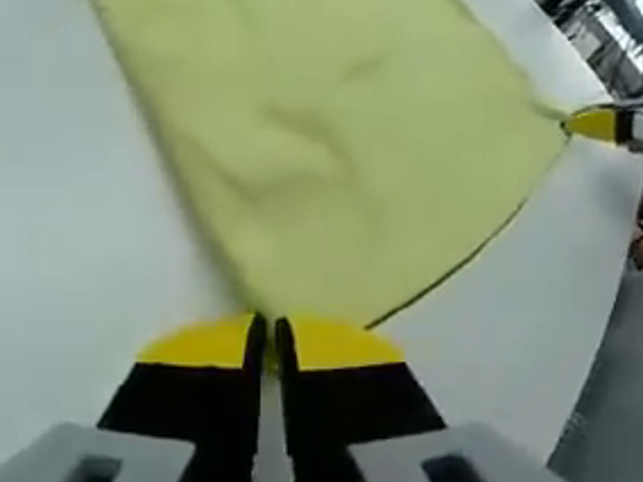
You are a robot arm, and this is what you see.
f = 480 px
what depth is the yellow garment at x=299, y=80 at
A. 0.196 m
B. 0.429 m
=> A
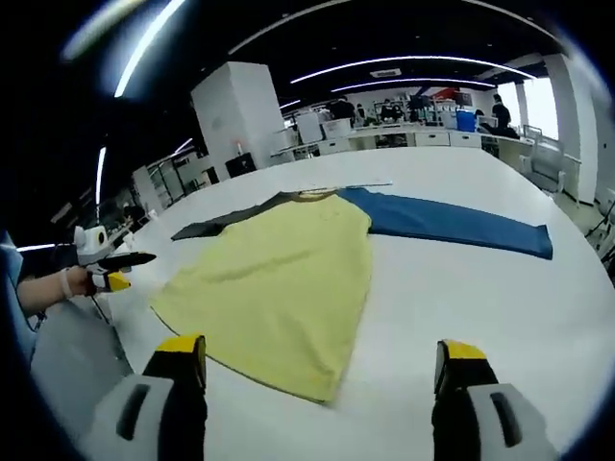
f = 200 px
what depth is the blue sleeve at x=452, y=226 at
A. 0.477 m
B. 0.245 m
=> B
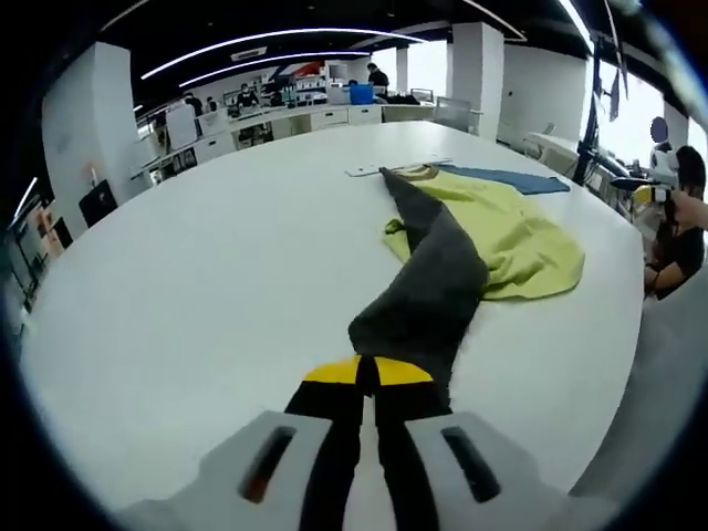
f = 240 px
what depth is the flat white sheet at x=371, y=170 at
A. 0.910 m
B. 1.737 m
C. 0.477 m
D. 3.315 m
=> C
